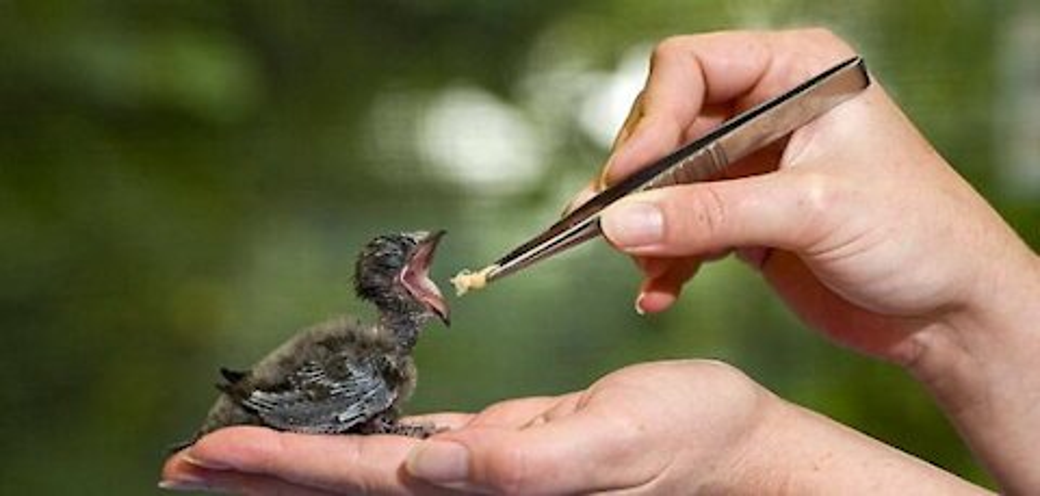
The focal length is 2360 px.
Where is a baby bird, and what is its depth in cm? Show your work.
Location: (345, 356)
Opposite edges: (176, 447), (443, 235)
Size in pixels = sqrt((443 - 176)^2 + (447 - 235)^2) = 341 px
Real size ≈ 9.8 cm
Distance from the camera = focal length * real size / size in pixels = 2360 * 9.8 / 341 = 67.8 cm
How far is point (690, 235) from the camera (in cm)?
66.1
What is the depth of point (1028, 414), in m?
0.733
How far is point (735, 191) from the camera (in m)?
0.665
